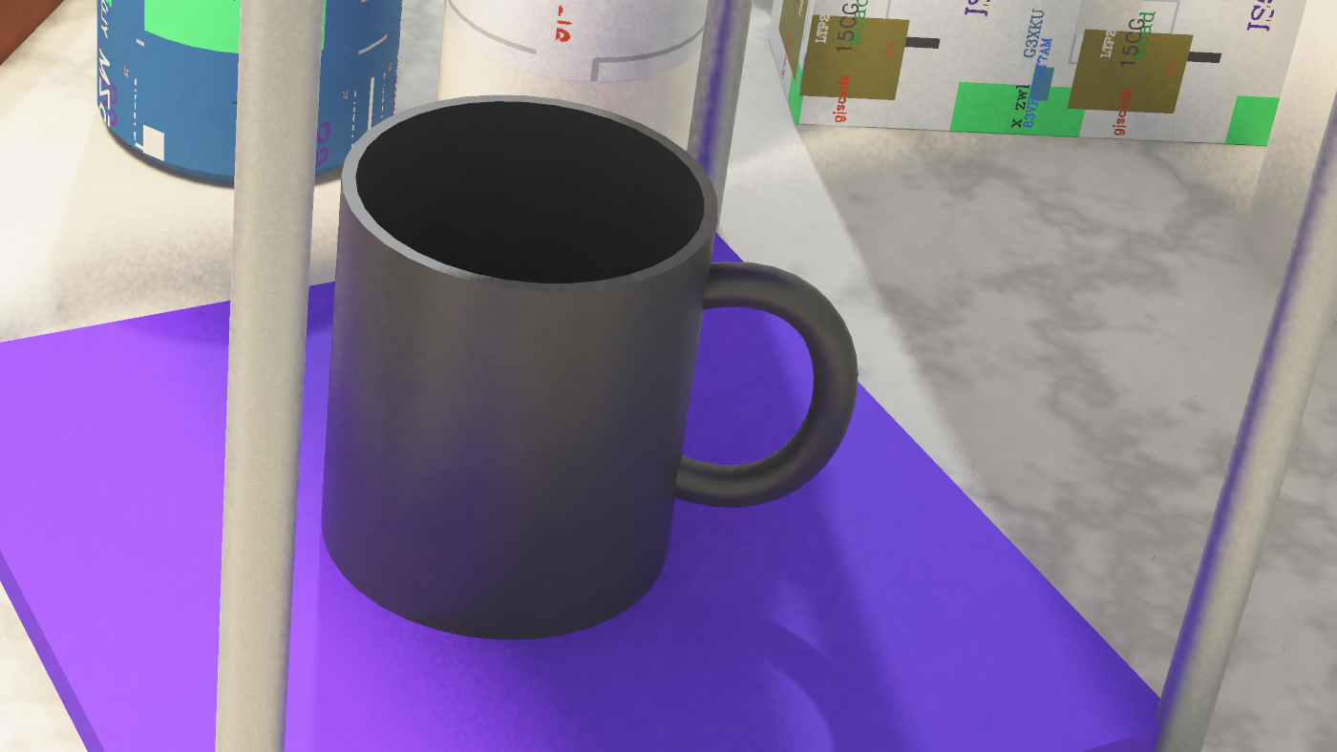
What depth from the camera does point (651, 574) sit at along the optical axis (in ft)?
2.075

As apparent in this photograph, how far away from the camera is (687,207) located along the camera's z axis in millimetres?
614

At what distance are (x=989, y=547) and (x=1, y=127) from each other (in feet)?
1.036

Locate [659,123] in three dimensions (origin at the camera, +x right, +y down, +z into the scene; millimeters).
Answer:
(-3, -72, 788)

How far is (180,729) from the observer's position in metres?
0.579

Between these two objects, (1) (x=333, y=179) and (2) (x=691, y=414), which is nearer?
(2) (x=691, y=414)

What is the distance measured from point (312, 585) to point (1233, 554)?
20.4cm

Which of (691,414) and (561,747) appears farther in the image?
(691,414)

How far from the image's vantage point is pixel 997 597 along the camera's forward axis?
0.648 metres

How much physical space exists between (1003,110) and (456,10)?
0.586 feet

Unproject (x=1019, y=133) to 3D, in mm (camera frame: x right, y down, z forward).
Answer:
(109, -75, 855)

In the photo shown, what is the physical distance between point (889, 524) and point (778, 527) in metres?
0.028

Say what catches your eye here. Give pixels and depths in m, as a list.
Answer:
- mug (532, 390): 0.576 m

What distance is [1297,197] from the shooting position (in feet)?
2.570

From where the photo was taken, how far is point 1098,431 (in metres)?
0.727

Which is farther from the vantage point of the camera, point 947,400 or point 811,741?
point 947,400

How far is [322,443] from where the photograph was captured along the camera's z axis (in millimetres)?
667

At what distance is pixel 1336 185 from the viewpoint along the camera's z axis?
1.753 ft
